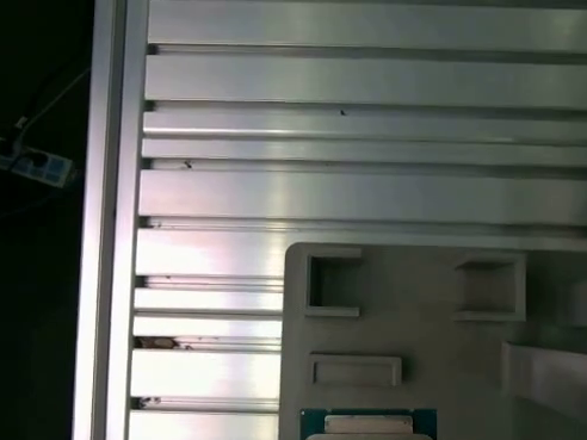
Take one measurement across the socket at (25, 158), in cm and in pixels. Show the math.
Actual size ≈ 7.1 cm
Endpoints: (20, 176), (29, 147)
Apparent size = √((29 − 20)² + (176 − 147)²) = 30 px
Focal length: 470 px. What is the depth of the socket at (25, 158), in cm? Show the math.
Distance from the camera = focal length × actual size / apparent size = 470 × 7.1 / 30 = 111.2 cm
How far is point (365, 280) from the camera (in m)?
0.304
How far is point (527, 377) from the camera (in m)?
0.268
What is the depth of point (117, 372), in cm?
30.6
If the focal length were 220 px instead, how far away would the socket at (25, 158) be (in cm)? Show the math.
Distance from the camera = focal length × actual size / apparent size = 220 × 7.1 / 30 = 52.1 cm
